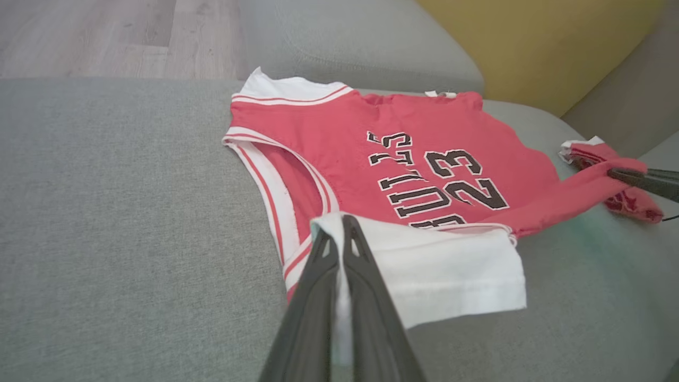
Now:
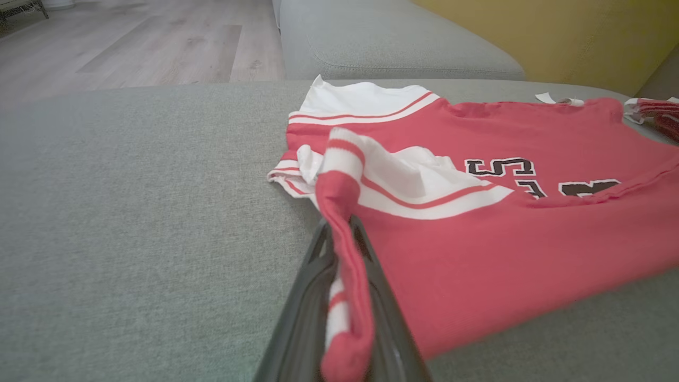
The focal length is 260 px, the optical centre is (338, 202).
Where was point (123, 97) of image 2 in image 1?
[79, 106]
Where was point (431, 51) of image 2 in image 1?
[404, 51]
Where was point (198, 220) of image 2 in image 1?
[216, 296]
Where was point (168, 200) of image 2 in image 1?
[179, 271]
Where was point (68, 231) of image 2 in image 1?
[77, 316]
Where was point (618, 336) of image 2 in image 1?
[530, 367]
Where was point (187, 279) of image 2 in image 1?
[220, 361]
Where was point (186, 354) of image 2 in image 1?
out of view
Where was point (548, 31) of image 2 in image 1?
[509, 44]
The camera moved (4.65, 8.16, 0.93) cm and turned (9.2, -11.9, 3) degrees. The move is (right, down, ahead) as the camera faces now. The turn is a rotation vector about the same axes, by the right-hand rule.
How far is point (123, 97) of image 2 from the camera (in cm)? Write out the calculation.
In image 1: (79, 106)
Lens distortion: too large to triangulate
Depth ≈ 28.7 cm
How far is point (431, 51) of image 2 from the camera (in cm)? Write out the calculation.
In image 1: (404, 51)
Lens distortion: small
Corrected for the turn = (404, 51) rotated by (-9.2, 11.9, -3) degrees = (451, 90)
Parallax in y = 90 - 51 = 39 px
Pixels from centre = 90 - 202 = -112 px
Depth = (focal length * move down - pixels from centre * move ahead) / parallax = (260 * 8.16 - (-112) * 0.93) / 39 = (2121.6 - (-104.16)) / 39 = 2225.76 / 39 = 57.1 cm
